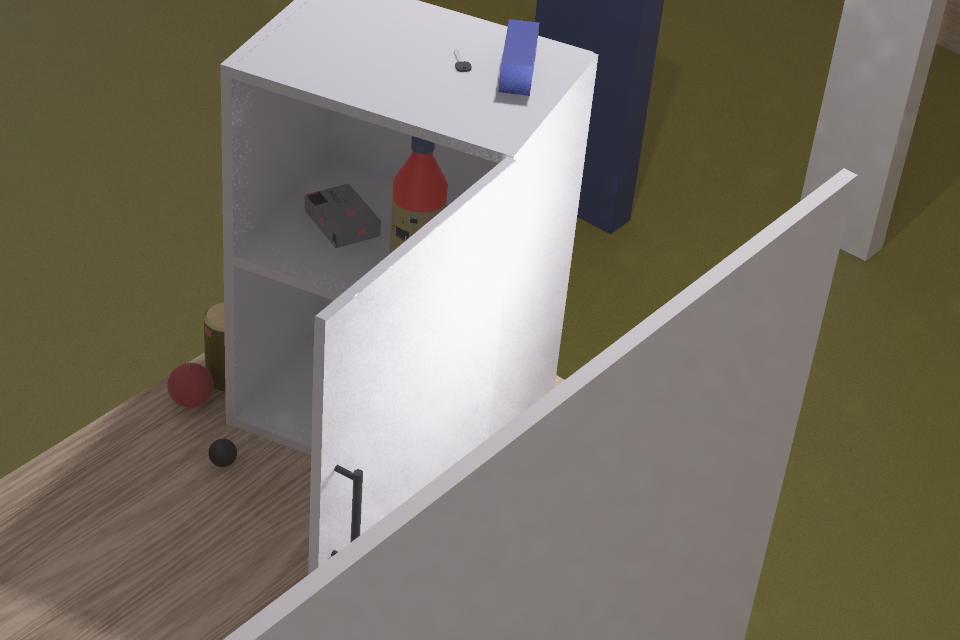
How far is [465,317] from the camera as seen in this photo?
87.78 inches

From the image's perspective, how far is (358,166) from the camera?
2.65 meters

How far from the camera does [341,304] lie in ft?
6.37

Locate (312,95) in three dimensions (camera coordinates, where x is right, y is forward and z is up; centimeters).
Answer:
(-20.4, 225.9, 27.3)

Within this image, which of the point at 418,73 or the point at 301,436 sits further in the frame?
the point at 301,436

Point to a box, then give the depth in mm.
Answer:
(342, 215), 2514 mm

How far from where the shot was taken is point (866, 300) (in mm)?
4429

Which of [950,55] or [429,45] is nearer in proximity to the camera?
[429,45]

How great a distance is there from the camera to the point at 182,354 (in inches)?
161.04

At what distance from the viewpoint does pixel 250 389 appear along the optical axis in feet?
8.76

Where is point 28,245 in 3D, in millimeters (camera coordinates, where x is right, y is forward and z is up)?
(-1058, 4353, 175)

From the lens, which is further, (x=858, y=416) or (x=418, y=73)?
(x=858, y=416)

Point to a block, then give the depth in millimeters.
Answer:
[518,57], 2277 millimeters

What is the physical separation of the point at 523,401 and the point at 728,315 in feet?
1.64

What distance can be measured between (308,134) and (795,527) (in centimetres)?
166.8

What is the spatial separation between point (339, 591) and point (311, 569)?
1.468 ft

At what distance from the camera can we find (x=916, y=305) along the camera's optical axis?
442.9cm

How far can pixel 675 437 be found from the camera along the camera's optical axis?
2.21 metres

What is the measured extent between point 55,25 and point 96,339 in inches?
54.10
